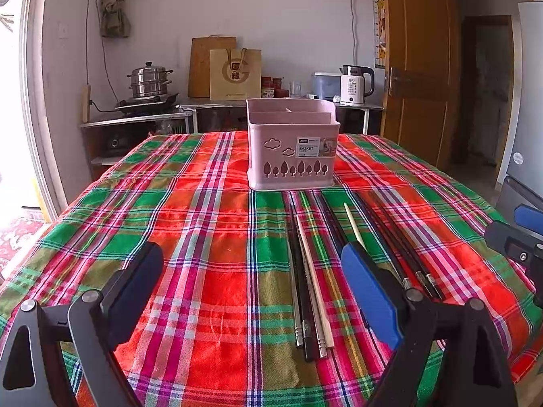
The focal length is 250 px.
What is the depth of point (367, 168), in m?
0.480
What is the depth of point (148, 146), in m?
0.626
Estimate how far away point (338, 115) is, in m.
1.670
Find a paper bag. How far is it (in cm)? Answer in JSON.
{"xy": [235, 71], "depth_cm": 137.4}
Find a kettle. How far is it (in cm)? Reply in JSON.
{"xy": [351, 87], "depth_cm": 126.4}
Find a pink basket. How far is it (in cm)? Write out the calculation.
Location: (291, 134)
Opposite edges: (249, 144), (336, 143)
Span in the image = sqrt((336 - 249)^2 + (144 - 143)^2) = 87 px
Actual span ≈ 14.1 cm
Distance = focal length * actual span / span in the image = 250 * 14.1 / 87 = 40.5 cm
